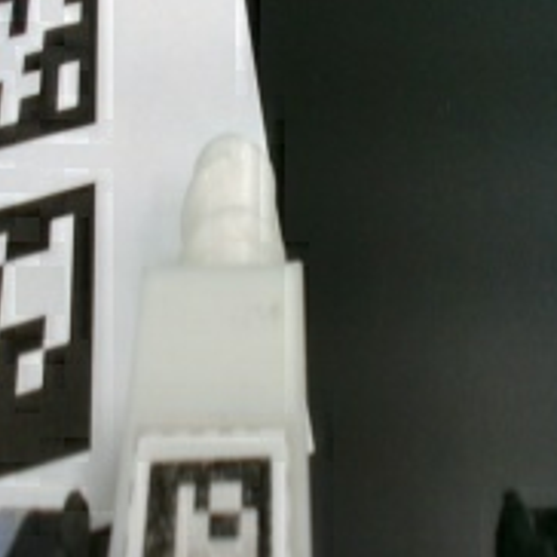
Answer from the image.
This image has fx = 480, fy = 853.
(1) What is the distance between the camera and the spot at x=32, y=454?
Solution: 11 centimeters
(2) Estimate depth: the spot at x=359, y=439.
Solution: 11 centimeters
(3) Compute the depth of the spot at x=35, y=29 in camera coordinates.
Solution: 16 centimeters
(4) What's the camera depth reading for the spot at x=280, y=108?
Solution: 15 centimeters
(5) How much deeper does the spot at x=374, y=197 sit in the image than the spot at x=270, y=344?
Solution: 5 centimeters
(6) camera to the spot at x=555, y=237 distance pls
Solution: 13 centimeters
